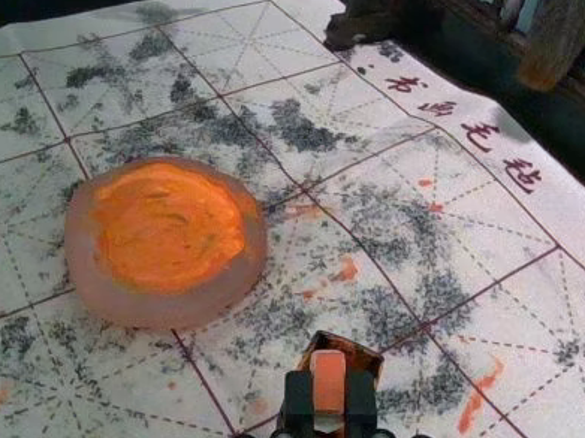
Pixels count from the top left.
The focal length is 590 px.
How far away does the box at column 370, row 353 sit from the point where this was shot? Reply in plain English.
Somewhere near 21.8 centimeters.
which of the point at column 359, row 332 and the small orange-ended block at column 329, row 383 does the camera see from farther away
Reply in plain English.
My answer is the point at column 359, row 332.
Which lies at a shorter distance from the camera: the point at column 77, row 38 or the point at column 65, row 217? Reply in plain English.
The point at column 65, row 217.
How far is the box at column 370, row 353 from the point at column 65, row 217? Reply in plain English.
17.3 centimeters
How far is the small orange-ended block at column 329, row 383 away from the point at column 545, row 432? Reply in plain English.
Close to 13.3 centimeters.
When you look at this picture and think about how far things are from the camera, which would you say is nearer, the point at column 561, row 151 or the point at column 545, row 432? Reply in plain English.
It's the point at column 545, row 432.
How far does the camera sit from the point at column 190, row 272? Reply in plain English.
About 26.5 centimeters from the camera.
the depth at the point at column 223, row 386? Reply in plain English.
It's 24.4 centimeters away.
